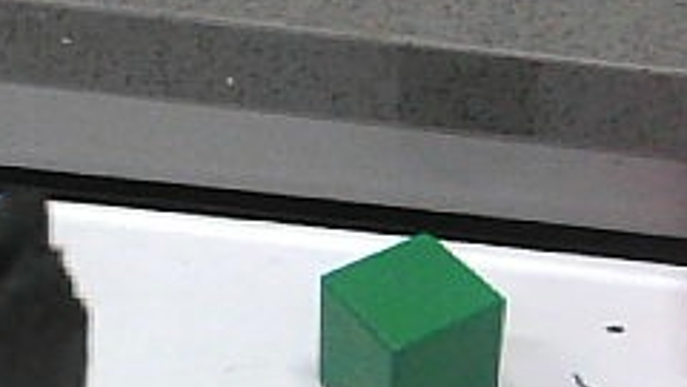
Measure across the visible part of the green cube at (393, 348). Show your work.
Real span ≈ 7.2 cm
Edge pixels: (325, 383), (499, 295)
Apparent span = sqrt((499 - 325)^2 + (383 - 295)^2) = 195 px
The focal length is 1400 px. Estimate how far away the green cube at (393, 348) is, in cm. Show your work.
Depth = focal length * real span / apparent span = 1400 * 7.2 / 195 = 51.7 cm
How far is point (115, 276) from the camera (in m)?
0.563
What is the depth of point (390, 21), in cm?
57.1
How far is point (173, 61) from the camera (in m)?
0.573
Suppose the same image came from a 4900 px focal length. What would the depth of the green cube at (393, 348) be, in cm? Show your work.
Depth = focal length * real span / apparent span = 4900 * 7.2 / 195 = 180.9 cm
